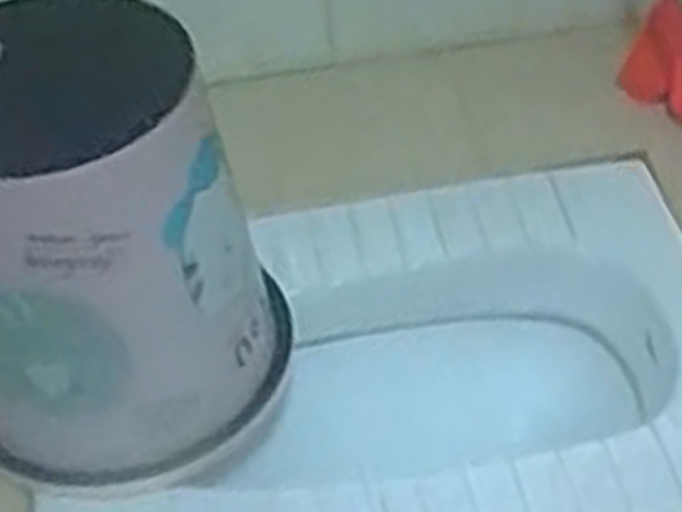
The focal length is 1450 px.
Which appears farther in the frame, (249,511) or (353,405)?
(353,405)

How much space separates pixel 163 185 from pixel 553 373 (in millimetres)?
444

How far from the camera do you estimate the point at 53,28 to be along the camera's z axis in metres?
1.076

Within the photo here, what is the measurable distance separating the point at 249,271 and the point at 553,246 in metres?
0.323

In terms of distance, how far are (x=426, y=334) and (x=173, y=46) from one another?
0.379 m

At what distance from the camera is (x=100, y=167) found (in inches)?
36.19

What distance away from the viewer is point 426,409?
1263 millimetres

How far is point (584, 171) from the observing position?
51.07 inches

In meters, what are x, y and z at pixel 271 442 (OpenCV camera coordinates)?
(-0.060, 0.161, 1.257)

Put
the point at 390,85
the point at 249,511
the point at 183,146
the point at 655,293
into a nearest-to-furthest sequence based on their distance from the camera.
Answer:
the point at 183,146 → the point at 249,511 → the point at 655,293 → the point at 390,85

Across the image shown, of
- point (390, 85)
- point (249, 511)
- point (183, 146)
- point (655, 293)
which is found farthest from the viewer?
point (390, 85)

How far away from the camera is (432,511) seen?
1.068 meters

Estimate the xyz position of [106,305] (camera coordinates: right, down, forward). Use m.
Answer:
(-0.163, 0.035, 1.028)

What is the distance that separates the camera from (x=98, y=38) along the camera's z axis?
3.422ft

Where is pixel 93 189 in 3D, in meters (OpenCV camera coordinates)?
(-0.156, -0.042, 0.928)

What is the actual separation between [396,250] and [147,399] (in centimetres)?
27.1

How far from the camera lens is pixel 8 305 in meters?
1.031

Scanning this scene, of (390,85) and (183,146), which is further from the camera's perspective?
(390,85)

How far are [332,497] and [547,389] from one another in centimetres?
27.0

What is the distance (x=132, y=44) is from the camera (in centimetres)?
104.0

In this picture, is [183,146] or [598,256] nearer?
[183,146]

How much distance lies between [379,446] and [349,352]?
0.285 ft

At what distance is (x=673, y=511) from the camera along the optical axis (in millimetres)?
1070
